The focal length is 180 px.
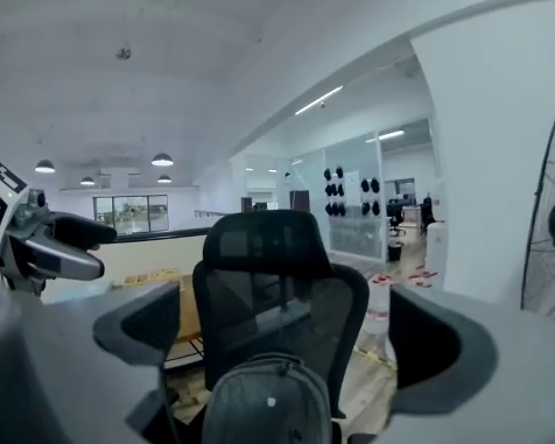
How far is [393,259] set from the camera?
2959 millimetres

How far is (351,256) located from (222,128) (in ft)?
12.269

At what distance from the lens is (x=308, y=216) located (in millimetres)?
417

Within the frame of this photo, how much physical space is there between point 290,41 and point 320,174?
2781 millimetres

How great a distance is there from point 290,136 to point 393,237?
164.43 inches

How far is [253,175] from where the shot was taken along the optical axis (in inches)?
176.83

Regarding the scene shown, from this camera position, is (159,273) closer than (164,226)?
Yes

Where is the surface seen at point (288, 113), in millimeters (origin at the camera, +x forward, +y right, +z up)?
(1703, 120, 1184)

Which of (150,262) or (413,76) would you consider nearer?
(150,262)

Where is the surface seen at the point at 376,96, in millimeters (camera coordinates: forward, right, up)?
(2381, 1763, 2183)

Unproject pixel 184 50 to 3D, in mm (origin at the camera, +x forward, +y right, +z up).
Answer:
(1767, -1468, 2567)

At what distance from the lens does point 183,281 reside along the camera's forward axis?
3.257 feet

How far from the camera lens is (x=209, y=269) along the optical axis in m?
0.531

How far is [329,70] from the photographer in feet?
3.388

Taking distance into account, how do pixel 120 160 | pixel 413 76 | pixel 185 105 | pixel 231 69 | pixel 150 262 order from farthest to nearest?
pixel 120 160, pixel 185 105, pixel 231 69, pixel 413 76, pixel 150 262

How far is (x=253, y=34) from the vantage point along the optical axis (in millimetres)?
1614

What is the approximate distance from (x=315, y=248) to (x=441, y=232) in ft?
6.154

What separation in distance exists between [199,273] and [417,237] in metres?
5.692

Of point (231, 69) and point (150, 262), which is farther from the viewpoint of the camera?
point (231, 69)

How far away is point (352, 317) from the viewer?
41.2cm

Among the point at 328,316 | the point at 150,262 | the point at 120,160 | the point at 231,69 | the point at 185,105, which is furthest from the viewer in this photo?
the point at 120,160

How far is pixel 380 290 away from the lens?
4.263 feet

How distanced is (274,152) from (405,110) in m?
3.022
